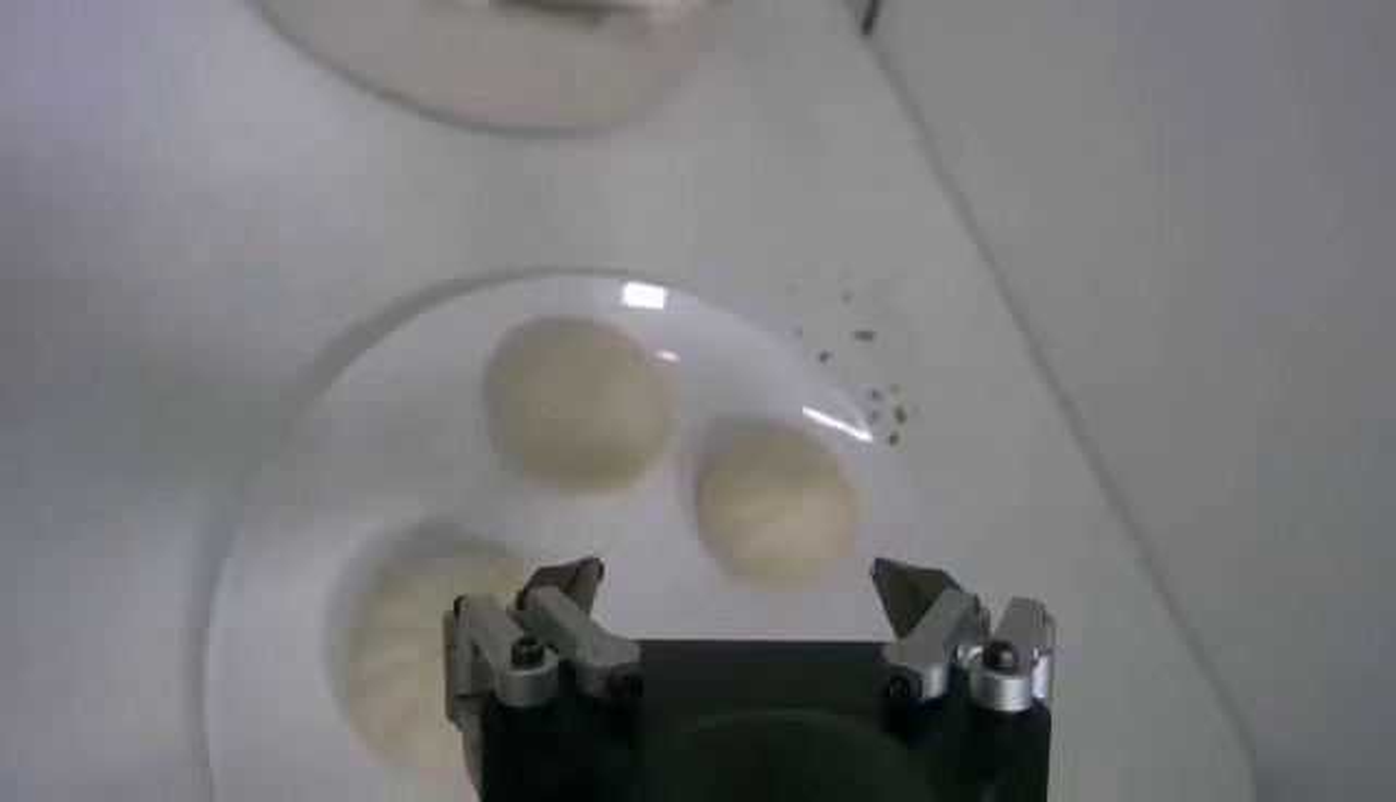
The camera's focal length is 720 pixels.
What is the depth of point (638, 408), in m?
0.361
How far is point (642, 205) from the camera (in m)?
0.428
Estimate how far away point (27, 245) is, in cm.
28.6
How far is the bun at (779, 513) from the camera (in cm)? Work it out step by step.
Physical span ≈ 8.7 cm
Endpoints: (717, 443), (828, 569)
Span in the image = √((828 − 717)² + (569 − 443)²) = 168 px
Distance = focal length × physical span ÷ span in the image = 720 × 8.7 ÷ 168 = 37.3 cm
